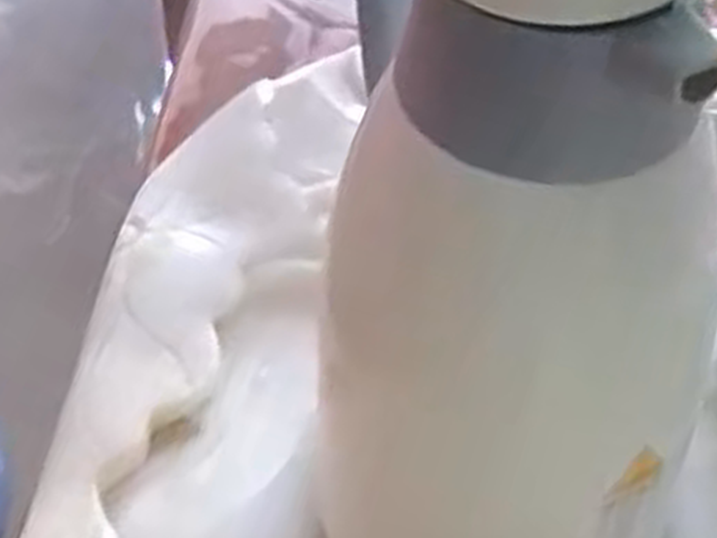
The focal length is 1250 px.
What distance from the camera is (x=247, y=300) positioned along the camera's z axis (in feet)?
1.910

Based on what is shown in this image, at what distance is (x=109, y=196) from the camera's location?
1476mm

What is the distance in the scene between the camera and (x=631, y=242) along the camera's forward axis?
1.364 feet

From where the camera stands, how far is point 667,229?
0.407m

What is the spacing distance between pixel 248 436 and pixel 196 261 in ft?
0.341

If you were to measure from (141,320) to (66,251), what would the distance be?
3.008ft

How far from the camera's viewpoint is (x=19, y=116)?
159.0 cm

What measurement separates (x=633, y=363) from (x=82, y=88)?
1.257m

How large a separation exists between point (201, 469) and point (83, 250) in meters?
0.958

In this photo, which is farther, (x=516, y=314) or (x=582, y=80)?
(x=516, y=314)

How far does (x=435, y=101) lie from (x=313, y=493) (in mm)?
207

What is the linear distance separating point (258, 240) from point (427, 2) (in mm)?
291

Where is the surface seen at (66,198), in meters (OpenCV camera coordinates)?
(-0.350, -0.085, 1.496)

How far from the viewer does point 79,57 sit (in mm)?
1648

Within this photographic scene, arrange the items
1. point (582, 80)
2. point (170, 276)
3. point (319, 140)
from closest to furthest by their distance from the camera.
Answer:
point (582, 80)
point (170, 276)
point (319, 140)

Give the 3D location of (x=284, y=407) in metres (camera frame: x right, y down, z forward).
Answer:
(-0.032, 0.059, 0.544)

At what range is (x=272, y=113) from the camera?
0.685 meters

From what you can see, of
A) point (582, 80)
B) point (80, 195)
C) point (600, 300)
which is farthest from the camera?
point (80, 195)

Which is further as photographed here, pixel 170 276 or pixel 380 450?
pixel 170 276

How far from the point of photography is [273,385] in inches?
21.66

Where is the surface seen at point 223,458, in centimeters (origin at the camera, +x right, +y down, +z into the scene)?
(-5.7, 8.0, 53.4)

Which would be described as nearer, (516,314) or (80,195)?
(516,314)

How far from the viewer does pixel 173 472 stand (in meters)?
0.528
